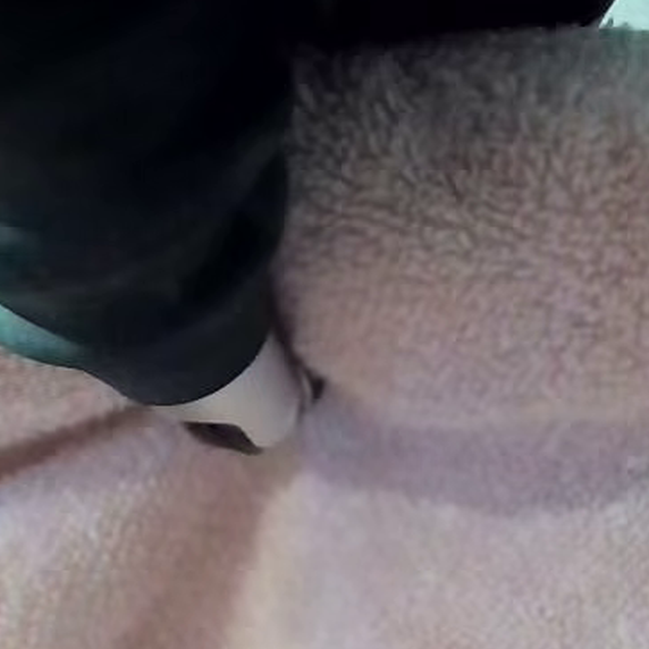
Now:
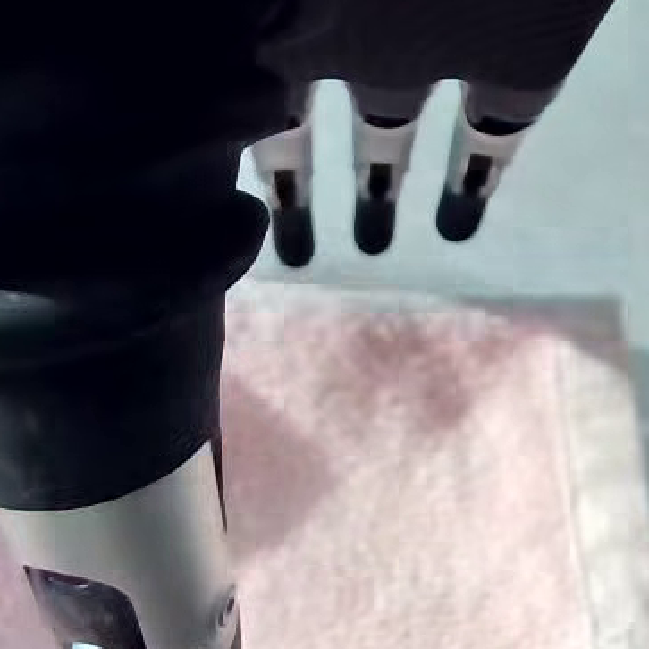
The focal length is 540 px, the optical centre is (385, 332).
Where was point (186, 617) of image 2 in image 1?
on the gripper
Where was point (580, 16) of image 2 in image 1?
on the gripper
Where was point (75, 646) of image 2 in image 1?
on the gripper
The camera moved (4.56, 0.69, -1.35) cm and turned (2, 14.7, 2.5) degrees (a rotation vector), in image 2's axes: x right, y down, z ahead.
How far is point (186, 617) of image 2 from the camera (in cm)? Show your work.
Match in image 1: it moves with the camera, so can't triangulate
Depth ≈ 7.5 cm
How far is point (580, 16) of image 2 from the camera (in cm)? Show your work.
Match in image 1: it moves with the camera, so can't triangulate
Depth ≈ 6.9 cm
